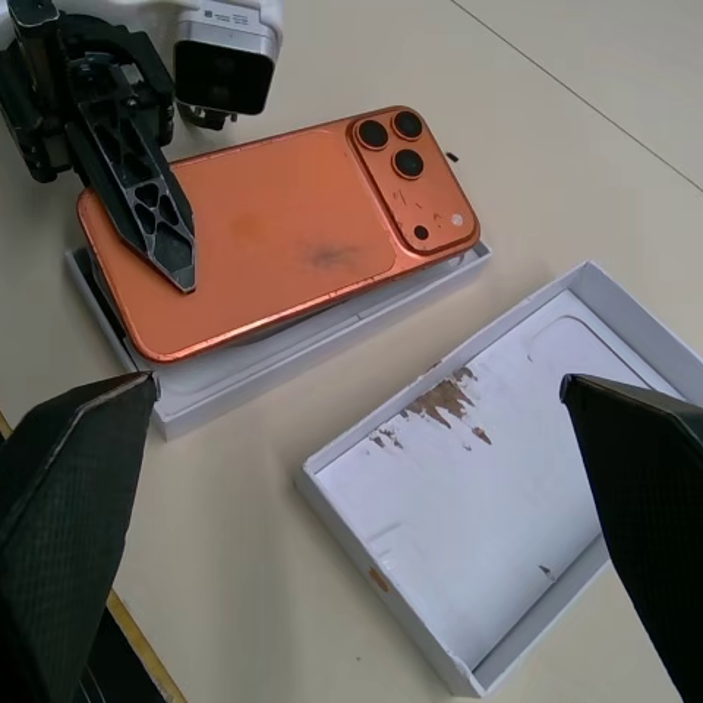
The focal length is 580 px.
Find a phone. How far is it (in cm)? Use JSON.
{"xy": [312, 216], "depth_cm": 25.8}
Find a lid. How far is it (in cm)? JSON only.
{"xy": [700, 516], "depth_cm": 6.6}
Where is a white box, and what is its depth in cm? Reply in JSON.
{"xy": [453, 494], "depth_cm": 25.1}
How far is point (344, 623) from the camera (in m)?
0.23
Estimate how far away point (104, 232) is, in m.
0.22
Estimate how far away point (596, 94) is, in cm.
41.8
